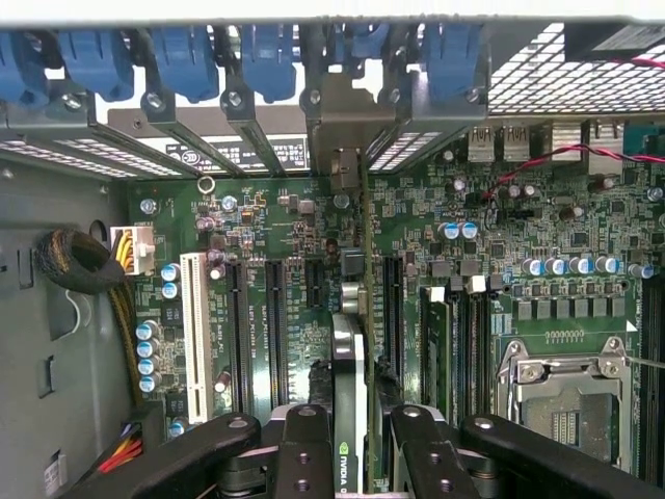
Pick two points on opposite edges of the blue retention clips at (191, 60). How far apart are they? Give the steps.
Physical span ≈ 1.3 cm
Edge pixels: (158, 69), (212, 56)
Span in the image = √((212 − 158)² + (69 − 56)²) = 56 px
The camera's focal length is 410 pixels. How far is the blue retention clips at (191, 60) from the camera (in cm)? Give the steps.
Depth = focal length × physical span / span in the image = 410 × 1.3 / 56 = 9.5 cm
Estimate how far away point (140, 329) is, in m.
0.21
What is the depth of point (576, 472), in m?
0.08
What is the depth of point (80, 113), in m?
0.10
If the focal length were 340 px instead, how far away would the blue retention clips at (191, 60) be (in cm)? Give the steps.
Depth = focal length × physical span / span in the image = 340 × 1.3 / 56 = 7.9 cm
